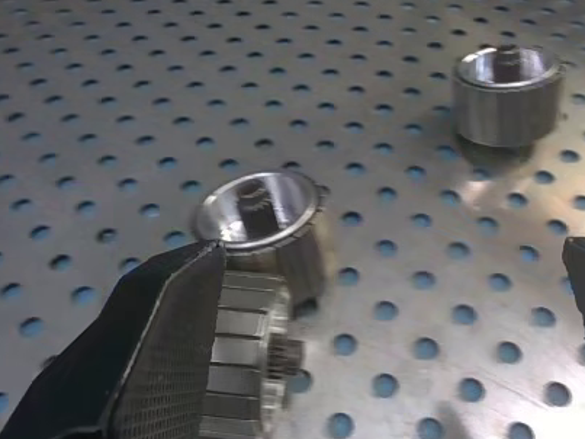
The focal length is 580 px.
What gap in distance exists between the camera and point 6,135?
0.733ft

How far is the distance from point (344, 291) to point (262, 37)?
0.461 feet

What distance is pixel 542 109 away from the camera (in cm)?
18.4

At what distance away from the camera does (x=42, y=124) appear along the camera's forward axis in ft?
0.743

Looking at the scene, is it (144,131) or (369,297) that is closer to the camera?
(369,297)

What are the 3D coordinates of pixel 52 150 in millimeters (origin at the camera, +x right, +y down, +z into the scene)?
(-89, -26, 216)

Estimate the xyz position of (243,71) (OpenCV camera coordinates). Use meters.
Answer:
(-0.021, -0.063, 0.241)

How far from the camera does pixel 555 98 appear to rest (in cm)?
18.4

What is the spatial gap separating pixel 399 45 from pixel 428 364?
151mm

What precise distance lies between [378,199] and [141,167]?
0.280 ft

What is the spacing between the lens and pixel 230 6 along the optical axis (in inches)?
10.86

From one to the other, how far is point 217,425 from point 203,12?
0.202 meters

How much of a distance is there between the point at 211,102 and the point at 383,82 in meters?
0.071

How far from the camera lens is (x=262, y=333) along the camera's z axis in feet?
0.445

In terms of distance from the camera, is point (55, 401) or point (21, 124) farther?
point (21, 124)

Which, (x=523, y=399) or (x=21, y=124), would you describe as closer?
(x=523, y=399)

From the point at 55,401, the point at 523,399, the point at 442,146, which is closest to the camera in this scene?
the point at 55,401

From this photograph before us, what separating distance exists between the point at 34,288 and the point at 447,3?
0.716 ft

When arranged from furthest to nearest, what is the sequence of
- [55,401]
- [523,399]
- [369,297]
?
[369,297]
[523,399]
[55,401]

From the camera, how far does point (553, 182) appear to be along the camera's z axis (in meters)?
0.188

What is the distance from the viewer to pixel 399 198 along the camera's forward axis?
18.9 cm

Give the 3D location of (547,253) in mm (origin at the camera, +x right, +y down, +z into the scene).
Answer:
(79, 11, 170)

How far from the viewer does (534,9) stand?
0.258 metres
